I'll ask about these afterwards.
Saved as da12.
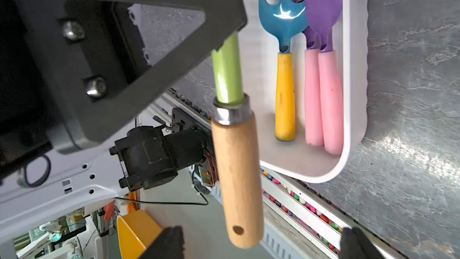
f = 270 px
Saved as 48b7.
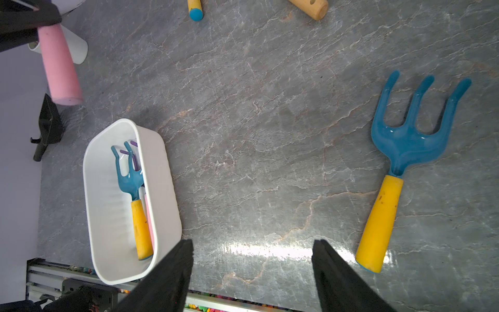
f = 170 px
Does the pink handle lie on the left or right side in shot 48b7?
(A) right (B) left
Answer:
(B)
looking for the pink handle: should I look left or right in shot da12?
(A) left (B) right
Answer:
(B)
